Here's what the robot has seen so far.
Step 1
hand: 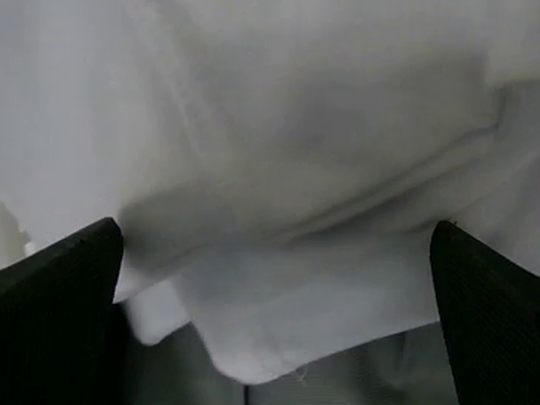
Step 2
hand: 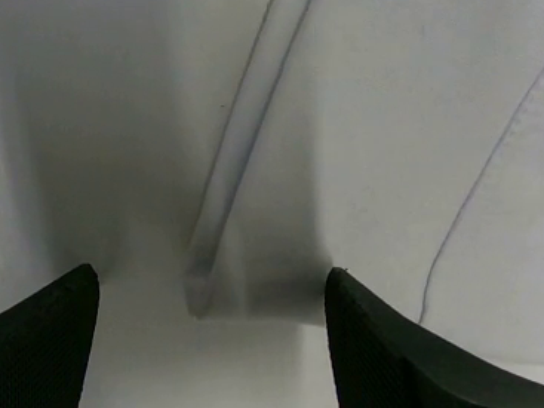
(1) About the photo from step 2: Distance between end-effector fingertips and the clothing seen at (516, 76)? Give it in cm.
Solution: That's about 9.1 centimeters.
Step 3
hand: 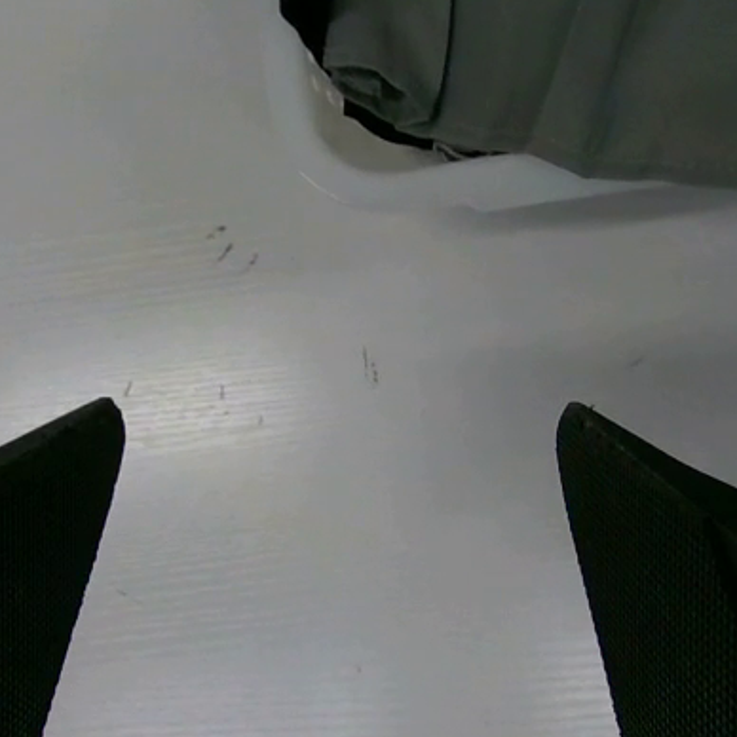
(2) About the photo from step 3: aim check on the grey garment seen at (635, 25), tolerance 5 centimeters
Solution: no
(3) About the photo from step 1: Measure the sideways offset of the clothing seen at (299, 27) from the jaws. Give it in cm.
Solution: 0.6 centimeters to the right, approximately.
